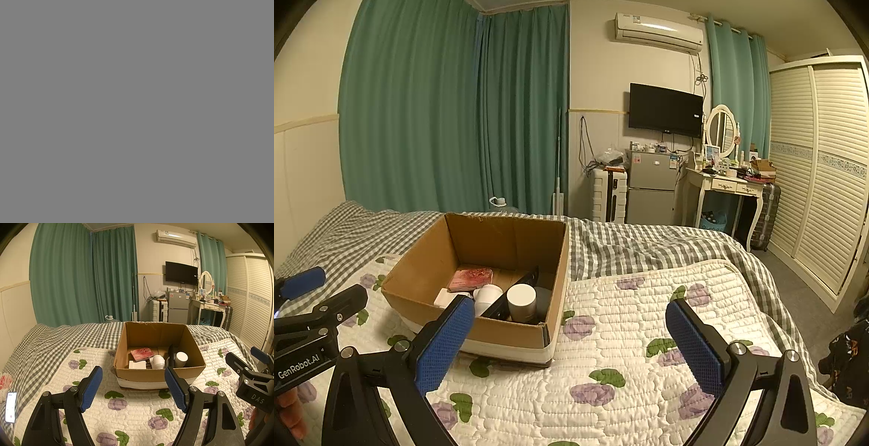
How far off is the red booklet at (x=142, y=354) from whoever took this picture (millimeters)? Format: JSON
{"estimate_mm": 352}

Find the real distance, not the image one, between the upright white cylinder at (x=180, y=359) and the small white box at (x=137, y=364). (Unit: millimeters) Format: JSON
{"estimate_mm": 131}

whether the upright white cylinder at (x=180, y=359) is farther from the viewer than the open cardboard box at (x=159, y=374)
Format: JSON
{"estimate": true}

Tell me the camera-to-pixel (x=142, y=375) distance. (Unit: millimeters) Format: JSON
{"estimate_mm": 217}

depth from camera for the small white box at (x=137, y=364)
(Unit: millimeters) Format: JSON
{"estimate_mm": 318}

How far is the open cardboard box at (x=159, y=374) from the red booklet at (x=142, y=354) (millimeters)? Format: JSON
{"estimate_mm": 143}

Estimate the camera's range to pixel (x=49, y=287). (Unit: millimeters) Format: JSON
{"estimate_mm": 800}

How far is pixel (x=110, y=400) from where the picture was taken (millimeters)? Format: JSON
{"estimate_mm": 251}

